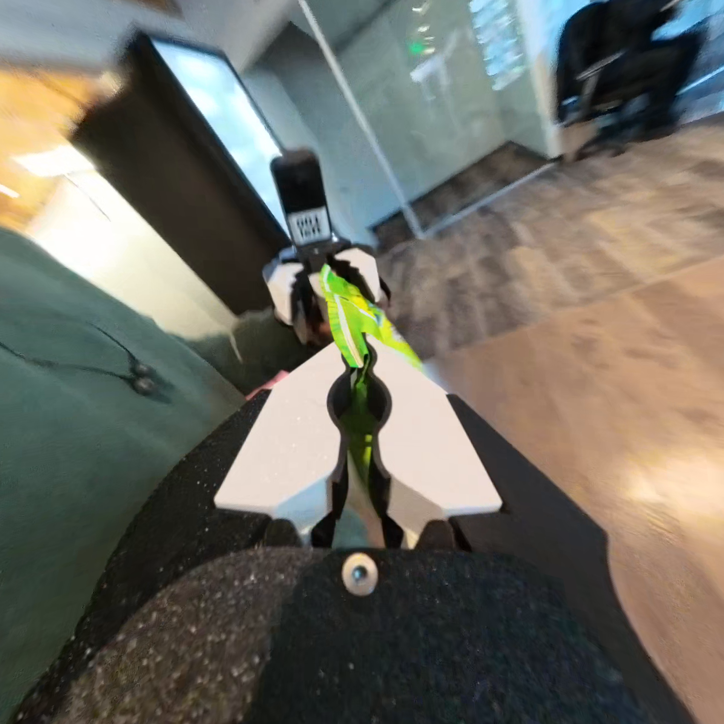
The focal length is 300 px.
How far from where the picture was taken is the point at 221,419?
13.78 inches

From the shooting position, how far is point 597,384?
126.5 cm

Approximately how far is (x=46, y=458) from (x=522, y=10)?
412.1cm

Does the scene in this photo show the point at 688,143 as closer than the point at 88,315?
No

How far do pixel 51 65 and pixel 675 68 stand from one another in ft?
13.05

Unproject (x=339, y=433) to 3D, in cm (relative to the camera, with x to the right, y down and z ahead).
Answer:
(-0.6, 1.9, 8.0)

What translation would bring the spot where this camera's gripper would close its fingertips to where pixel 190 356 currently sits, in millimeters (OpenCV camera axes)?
(-214, 8, 226)

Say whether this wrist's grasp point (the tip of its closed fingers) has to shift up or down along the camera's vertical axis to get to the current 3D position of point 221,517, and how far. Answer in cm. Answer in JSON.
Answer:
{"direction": "down", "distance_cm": 4.6}

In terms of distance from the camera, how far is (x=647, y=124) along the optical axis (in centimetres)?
244.4

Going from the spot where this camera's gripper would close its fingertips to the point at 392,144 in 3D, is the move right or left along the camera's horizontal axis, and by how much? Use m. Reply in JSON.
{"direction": "right", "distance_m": 0.473}

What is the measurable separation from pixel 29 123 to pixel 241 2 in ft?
7.11

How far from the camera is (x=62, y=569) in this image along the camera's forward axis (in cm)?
18.5

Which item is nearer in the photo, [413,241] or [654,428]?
[654,428]

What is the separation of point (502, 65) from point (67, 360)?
4.87 m

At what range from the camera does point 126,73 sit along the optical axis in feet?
4.25

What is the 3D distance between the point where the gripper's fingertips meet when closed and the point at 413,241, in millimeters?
4188

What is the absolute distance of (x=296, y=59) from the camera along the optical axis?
380.2cm

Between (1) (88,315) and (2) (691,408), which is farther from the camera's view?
(2) (691,408)

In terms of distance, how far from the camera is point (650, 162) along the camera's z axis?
7.372 feet

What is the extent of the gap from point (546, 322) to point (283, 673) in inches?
76.69

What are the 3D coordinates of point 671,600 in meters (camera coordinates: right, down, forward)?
(0.781, 0.602, 0.768)

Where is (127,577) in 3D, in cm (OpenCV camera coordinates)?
(-4.0, 3.7, 5.2)

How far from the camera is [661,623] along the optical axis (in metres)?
0.75

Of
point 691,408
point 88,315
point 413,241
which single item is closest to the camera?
point 88,315

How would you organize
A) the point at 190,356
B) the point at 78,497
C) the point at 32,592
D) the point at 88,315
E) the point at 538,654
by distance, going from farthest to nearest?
1. the point at 190,356
2. the point at 88,315
3. the point at 78,497
4. the point at 32,592
5. the point at 538,654

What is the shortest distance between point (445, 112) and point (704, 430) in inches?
199.36

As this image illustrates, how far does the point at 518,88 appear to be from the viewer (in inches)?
127.83
